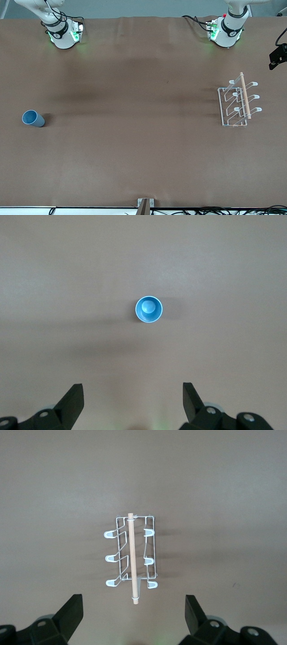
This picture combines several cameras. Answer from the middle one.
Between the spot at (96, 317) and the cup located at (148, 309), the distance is 19 centimeters.
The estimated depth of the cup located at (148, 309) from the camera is 60 centimeters.
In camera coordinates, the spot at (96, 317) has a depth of 62 centimeters.
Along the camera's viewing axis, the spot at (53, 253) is 59 centimeters out.
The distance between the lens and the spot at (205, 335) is 62 centimeters.
